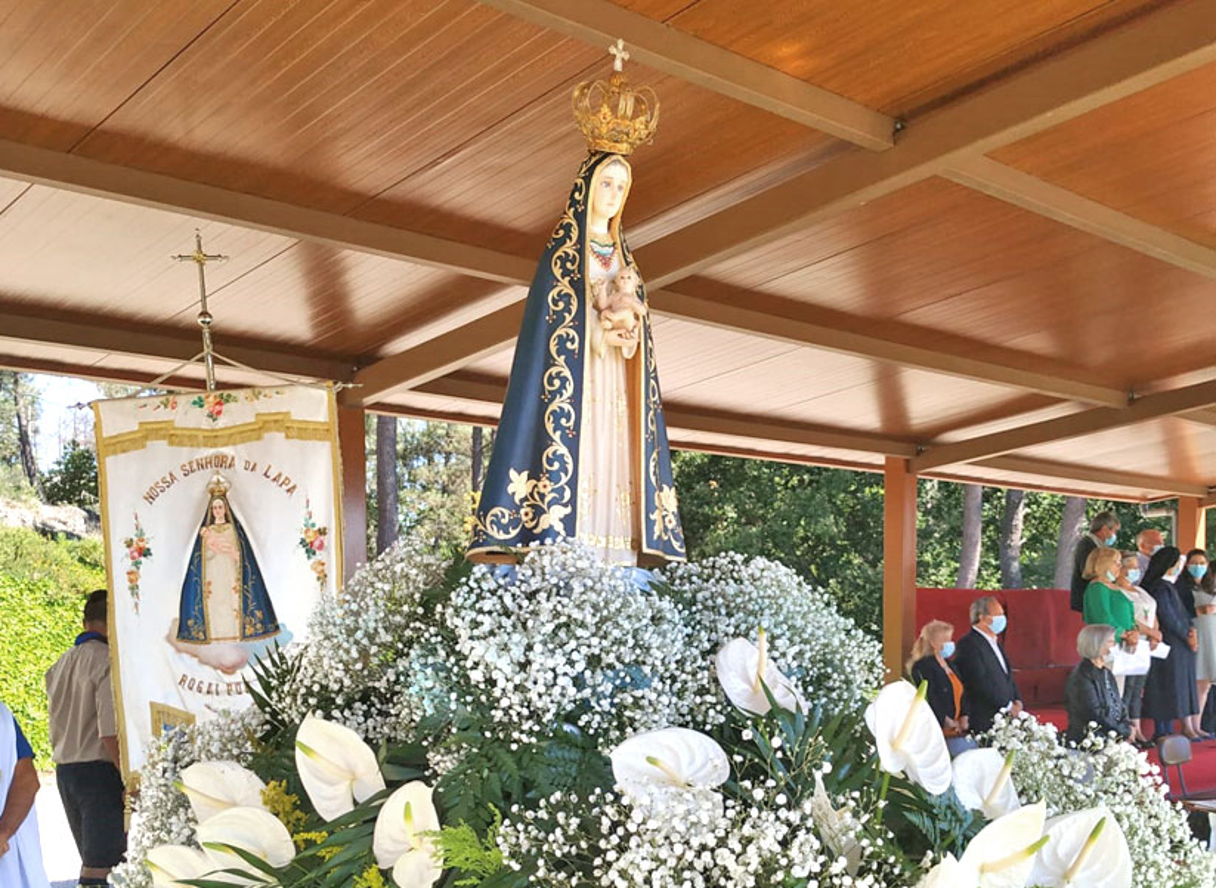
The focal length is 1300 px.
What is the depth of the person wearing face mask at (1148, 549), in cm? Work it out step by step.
Edge pixels: (1162, 533), (1139, 567)
Actual size ≈ 32.2 cm
Apparent size = √((1162 − 1139)² + (567 − 533)²) = 41 px
Distance = focal length × actual size / apparent size = 1300 × 32.2 / 41 = 1021.0 cm
